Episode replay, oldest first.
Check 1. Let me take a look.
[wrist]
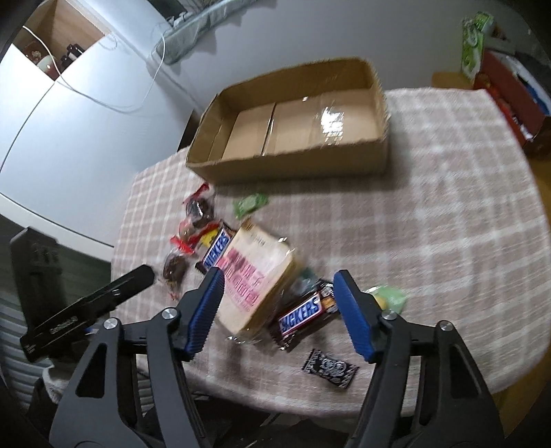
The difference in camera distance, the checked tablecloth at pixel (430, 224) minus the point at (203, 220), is -0.11 m.
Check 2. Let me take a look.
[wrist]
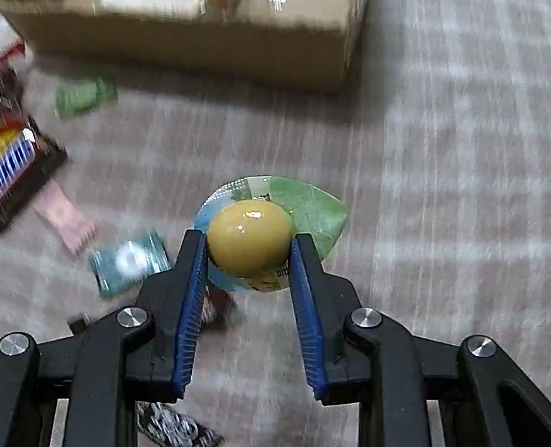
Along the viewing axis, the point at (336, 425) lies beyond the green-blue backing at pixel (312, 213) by 0.05 m.
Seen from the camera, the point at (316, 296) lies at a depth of 0.09 m.
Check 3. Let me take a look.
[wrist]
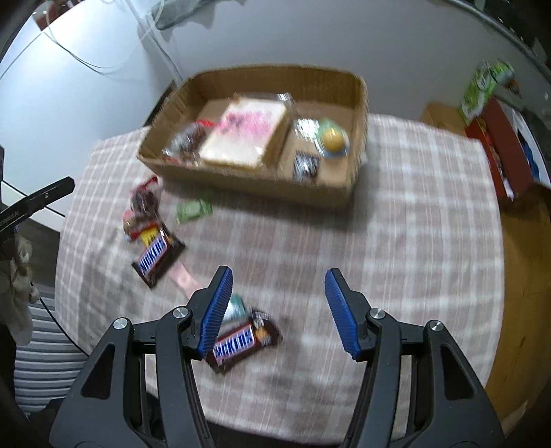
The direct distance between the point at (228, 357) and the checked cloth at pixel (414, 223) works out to 0.23 m.
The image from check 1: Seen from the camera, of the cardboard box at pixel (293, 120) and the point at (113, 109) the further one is the point at (113, 109).
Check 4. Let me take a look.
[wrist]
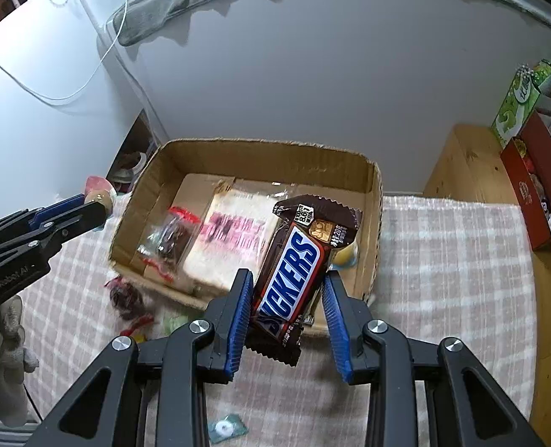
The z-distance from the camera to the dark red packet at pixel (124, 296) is 0.25 m.
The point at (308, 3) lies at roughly 0.39 m from the camera.
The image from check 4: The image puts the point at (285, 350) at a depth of 0.11 m.
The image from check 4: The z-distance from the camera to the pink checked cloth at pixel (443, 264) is 0.23 m.
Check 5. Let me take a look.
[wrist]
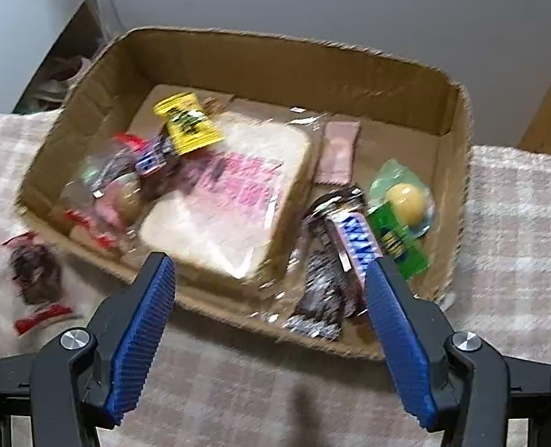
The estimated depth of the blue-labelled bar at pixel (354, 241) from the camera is 0.22 m.
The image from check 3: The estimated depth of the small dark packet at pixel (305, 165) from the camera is 0.22 m.
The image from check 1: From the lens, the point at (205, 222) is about 0.29 m away.
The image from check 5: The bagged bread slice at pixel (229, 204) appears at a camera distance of 0.23 m.
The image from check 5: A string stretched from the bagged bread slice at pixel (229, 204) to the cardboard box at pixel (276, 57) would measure 0.11 m.
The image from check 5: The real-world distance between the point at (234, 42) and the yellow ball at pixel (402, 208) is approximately 0.16 m.
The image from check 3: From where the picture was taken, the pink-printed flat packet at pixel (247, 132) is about 0.23 m away.
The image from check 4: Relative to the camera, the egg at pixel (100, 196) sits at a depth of 0.16 m.
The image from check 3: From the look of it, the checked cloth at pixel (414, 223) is 0.20 m from the camera.
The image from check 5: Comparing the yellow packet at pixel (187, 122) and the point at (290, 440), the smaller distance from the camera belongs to the point at (290, 440).
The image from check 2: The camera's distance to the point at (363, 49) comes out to 0.23 m.
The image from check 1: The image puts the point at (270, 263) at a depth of 0.19 m.
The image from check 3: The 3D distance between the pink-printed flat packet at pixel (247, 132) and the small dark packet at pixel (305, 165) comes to 0.08 m.
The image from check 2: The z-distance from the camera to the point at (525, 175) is 0.20 m.
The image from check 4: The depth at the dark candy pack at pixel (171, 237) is 0.27 m.
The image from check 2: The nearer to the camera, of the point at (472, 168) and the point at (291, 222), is the point at (291, 222).
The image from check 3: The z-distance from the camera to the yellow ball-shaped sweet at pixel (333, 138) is 0.22 m.
